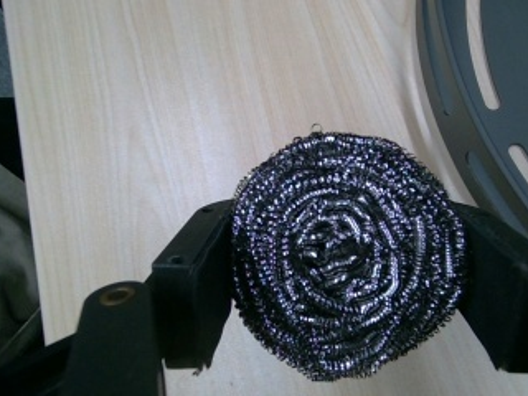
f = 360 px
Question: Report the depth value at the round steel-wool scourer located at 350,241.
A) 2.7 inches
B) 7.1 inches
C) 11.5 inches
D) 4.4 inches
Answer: A

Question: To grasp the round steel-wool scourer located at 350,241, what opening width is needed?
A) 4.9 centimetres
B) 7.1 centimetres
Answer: A

